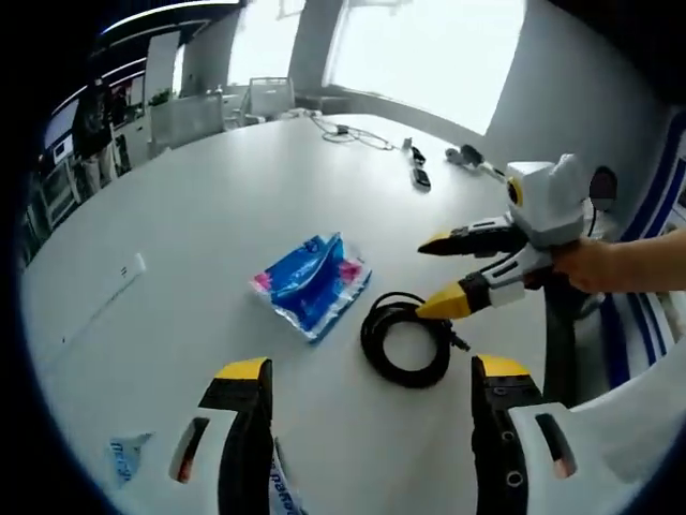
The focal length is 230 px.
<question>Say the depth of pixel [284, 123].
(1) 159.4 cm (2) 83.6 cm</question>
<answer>(2) 83.6 cm</answer>
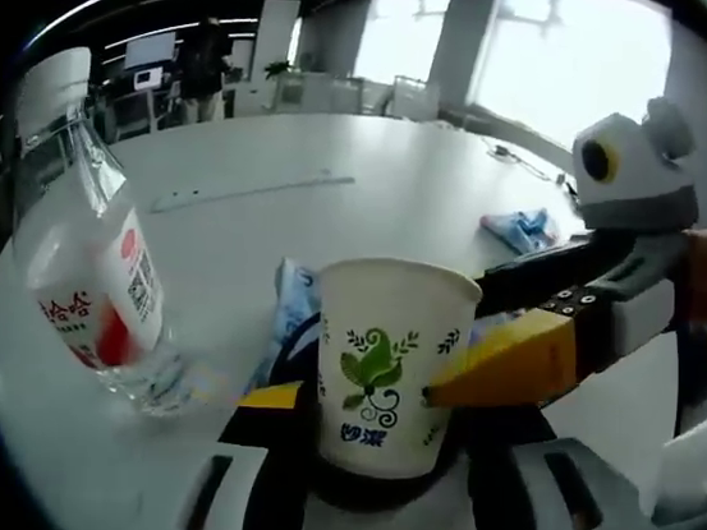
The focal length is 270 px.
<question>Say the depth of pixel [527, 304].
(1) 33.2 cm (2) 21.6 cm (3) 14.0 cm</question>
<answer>(3) 14.0 cm</answer>
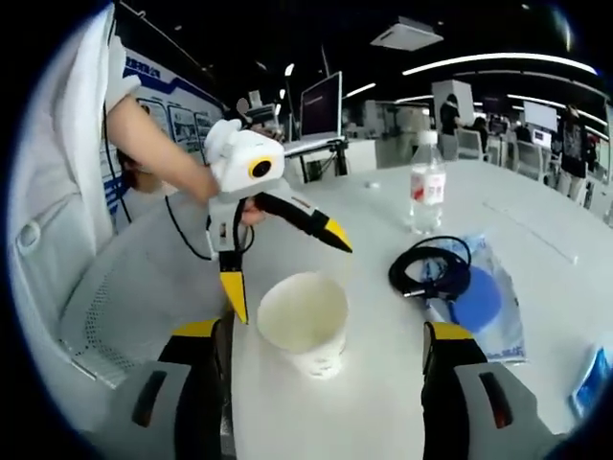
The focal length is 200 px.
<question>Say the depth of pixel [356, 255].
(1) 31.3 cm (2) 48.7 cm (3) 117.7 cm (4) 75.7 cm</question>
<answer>(1) 31.3 cm</answer>
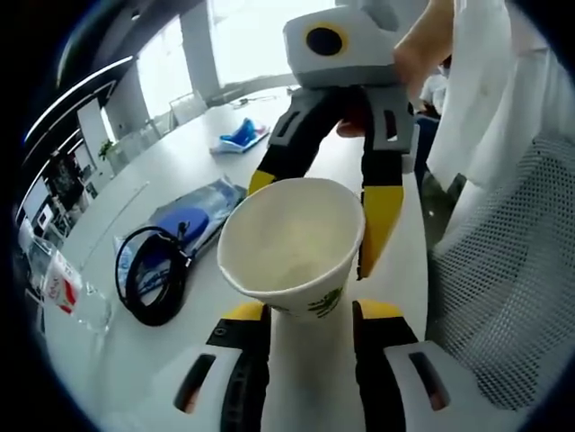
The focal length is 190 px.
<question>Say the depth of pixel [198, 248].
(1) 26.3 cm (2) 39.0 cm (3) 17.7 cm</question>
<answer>(3) 17.7 cm</answer>
